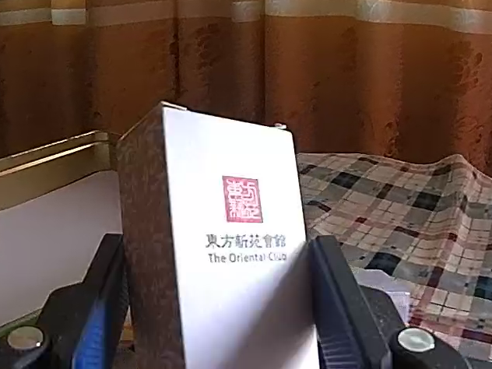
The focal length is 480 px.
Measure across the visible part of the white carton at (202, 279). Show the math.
True span ≈ 4.1 cm
Endpoints: (129, 287), (306, 268)
Span in the image = √((306 − 129)² + (287 − 268)²) = 178 px
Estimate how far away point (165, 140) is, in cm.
10.1
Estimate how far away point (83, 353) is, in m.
0.075
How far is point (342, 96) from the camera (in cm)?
73.9
